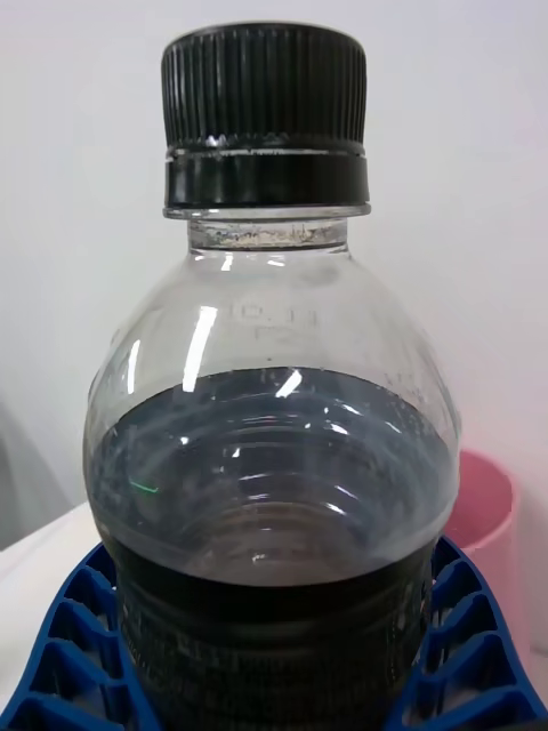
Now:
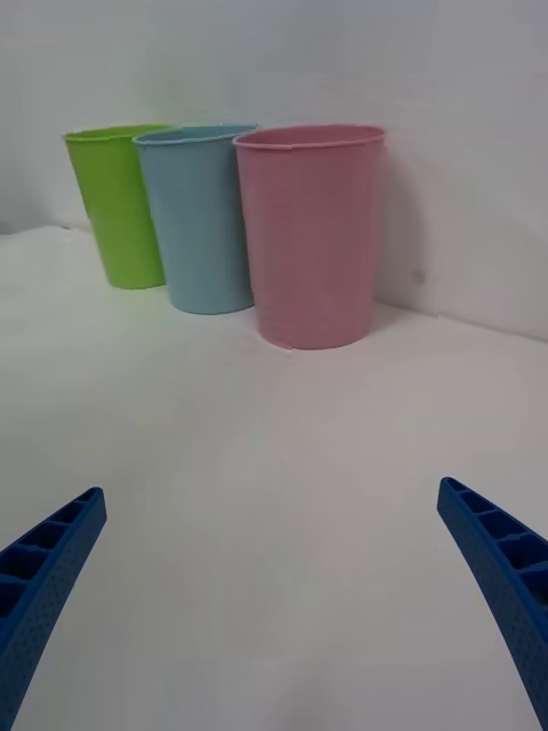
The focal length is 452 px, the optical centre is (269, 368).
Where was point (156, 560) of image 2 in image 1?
out of view
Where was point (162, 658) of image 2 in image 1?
out of view
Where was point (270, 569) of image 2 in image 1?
out of view
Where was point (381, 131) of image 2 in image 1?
[497, 468]
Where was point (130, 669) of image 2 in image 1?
out of view
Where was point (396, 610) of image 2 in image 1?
out of view
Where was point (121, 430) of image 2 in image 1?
out of view
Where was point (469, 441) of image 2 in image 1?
out of view
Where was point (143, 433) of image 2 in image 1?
out of view
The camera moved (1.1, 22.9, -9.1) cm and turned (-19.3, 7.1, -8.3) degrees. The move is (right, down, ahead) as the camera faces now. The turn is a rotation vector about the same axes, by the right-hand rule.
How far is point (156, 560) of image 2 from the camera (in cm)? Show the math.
In image 1: out of view, so can't triangulate
Depth ≈ 30.7 cm
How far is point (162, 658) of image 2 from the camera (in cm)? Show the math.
In image 1: out of view, so can't triangulate
Depth ≈ 25.3 cm
